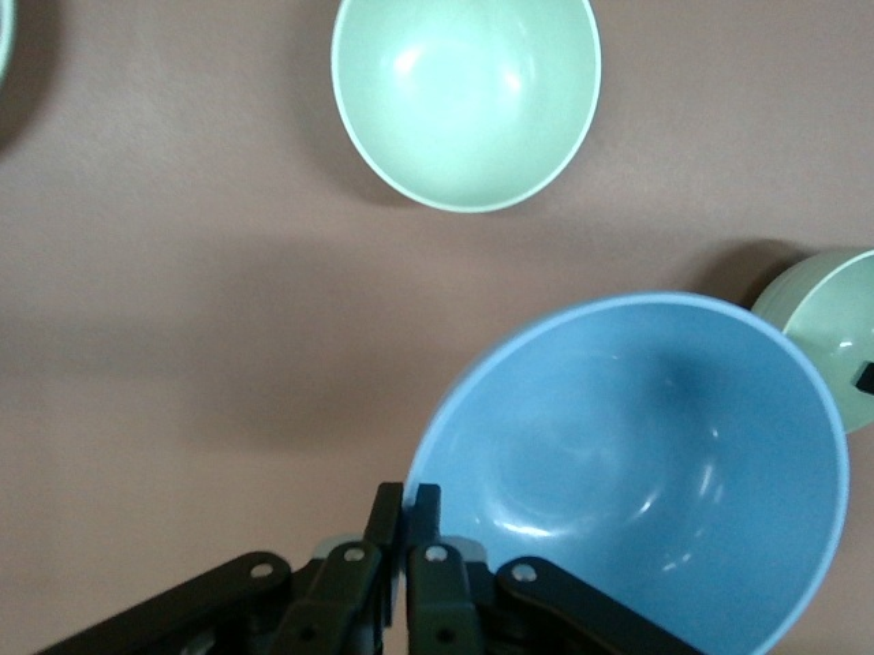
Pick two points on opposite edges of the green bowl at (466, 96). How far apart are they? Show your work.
True size ≈ 13.1 cm
Opposite edges: (337, 105), (594, 105)
Size in the image = 594 − 337 = 257 px
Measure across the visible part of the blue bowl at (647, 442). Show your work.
True size ≈ 11.7 cm
Opposite edges: (461, 378), (842, 526)
Size in the image = √((842 − 461)² + (526 − 378)²) = 409 px
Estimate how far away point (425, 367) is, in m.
0.36
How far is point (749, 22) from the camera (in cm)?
32.8
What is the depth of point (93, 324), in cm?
31.4
